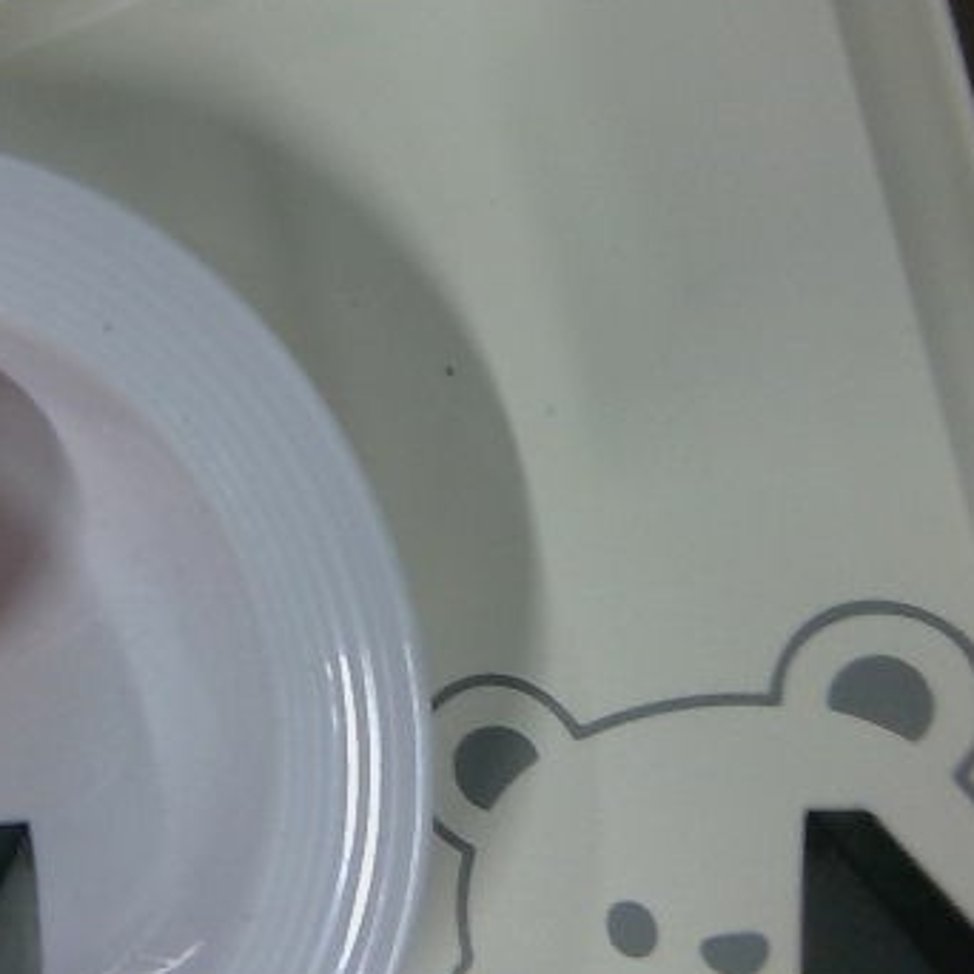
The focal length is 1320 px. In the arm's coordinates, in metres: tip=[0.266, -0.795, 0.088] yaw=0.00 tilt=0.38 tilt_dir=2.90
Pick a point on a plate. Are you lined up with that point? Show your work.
Plate: at (183, 687)
Where the gripper would land: (552, 692)
Offset right in the image ≈ -0.074 m
Offset up in the image ≈ -0.003 m
Image right, in the arm's axes = (cos(yaw), sin(yaw)) = (cos(0.00), sin(0.00)) = (1.000, 0.000)
Image up, in the arm's axes = (-sin(yaw), cos(yaw)) = (0.000, 1.000)
Move = offset right * image right + offset up * image up = -0.074 * (1.000, 0.000) + (-0.003) * (0.000, 1.000) = (-0.074, -0.003) m
Goal = tip + move = (0.266, -0.795) + (-0.074, -0.003) = (0.192, -0.798) m
Length of the move = sqrt((-0.074)^2 + (-0.003)^2) = 0.074 m
Lined up (within 0.02 m)? 0.074 >= 0.02, so no
